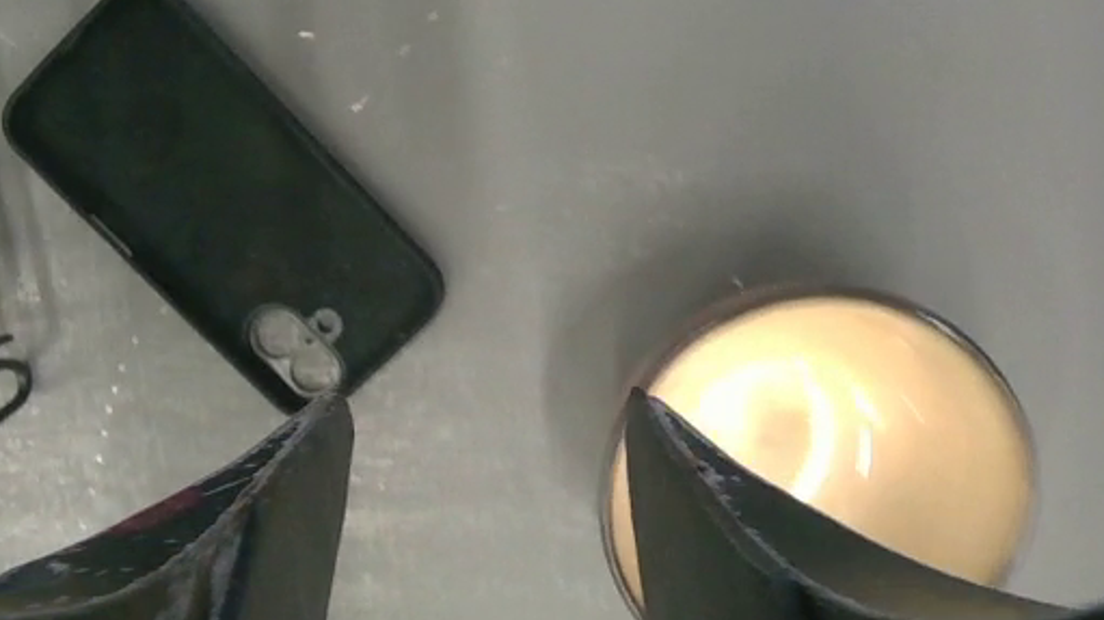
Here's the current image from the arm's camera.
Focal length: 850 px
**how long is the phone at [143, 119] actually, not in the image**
Approximately 6.0 inches.

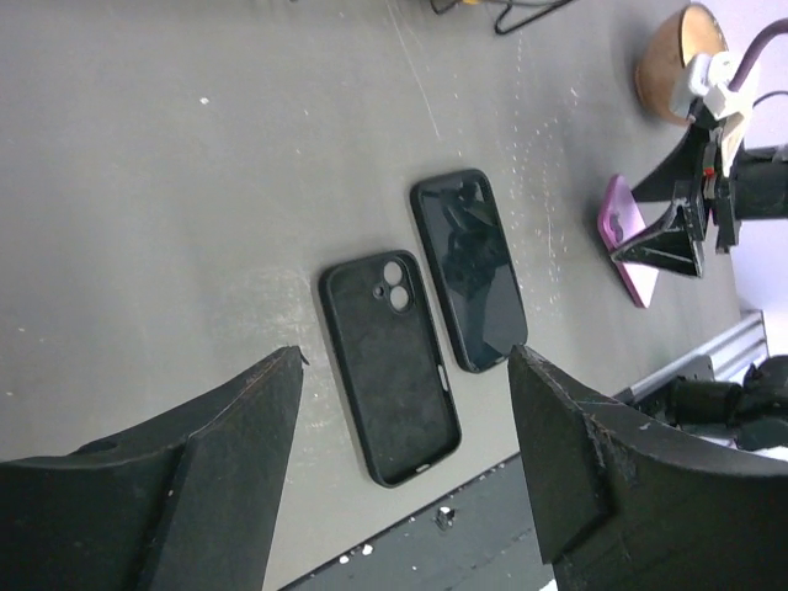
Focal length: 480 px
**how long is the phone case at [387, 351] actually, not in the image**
Approximately 6.1 inches.

